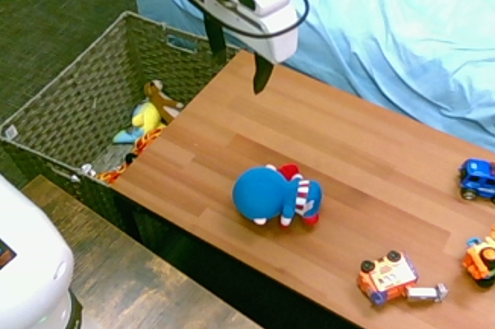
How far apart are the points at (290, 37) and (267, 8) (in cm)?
6.2
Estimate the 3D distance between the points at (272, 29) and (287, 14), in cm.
2.9
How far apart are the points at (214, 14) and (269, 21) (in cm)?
12.9
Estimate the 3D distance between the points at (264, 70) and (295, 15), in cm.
12.0
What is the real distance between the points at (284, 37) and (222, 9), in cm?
11.0
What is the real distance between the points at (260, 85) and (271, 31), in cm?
14.8
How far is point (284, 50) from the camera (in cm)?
77.3
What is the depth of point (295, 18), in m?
0.76
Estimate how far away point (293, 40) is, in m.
0.78
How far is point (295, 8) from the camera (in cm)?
75.7
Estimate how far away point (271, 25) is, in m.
0.74
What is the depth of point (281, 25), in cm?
74.7
